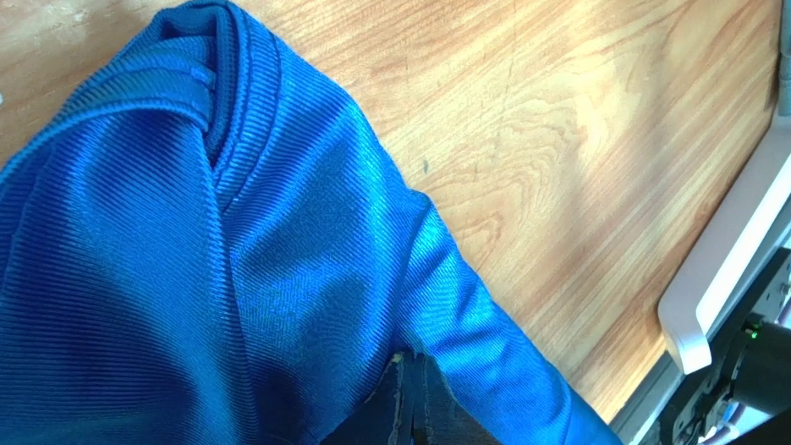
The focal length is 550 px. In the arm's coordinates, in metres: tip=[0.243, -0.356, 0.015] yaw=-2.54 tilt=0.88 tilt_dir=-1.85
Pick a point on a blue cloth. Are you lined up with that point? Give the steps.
Blue cloth: pixel (176, 288)
Where the gripper would land if lowered straight down: (392, 359)
Error right in the image: about -0.058 m
Error up in the image: about 0.036 m
Image right, in the arm's axes = (cos(yaw), sin(yaw)) = (cos(-2.54), sin(-2.54)) = (-0.824, -0.566)
Image up, in the arm's axes = (-sin(yaw), cos(yaw)) = (0.566, -0.824)
Move = error right * image right + error up * image up = -0.058 * (-0.824, -0.566) + 0.036 * (0.566, -0.824) = (0.068, 0.003) m
Target = tip + move = (0.243, -0.356) + (0.068, 0.003) = (0.311, -0.353) m
Distance to move = sqrt(0.068^2 + 0.003^2) = 0.068 m
Lined up (within 0.02 m)? 0.068 >= 0.02, so no
